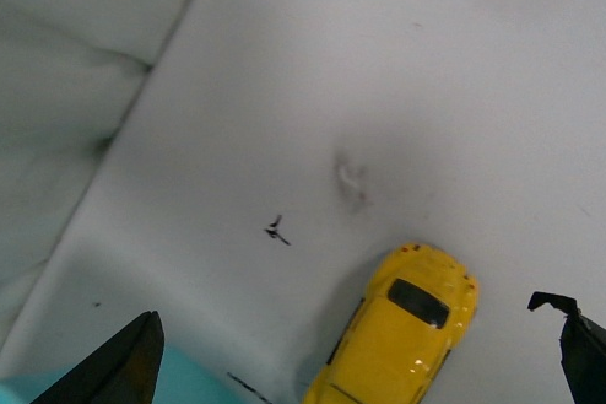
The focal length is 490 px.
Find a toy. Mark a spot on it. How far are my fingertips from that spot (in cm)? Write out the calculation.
Where the fingertips would meet: pixel (350, 315), depth ≈ 10.2 cm
Toy: pixel (393, 371), depth ≈ 19.3 cm
Ahead = object depth - fingertip depth = 19.3 - 10.2 = 9.1 cm
Right of the fingertips ≈ 2.5 cm
Down from the fingertips ≈ 4.1 cm
Straight-line distance = √(ahead² + right² + down²) = √(9.1² + 2.5² + 4.1²) = 10.3 cm
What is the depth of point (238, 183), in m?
0.26
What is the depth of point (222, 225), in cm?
25.9
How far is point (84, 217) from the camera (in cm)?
28.4
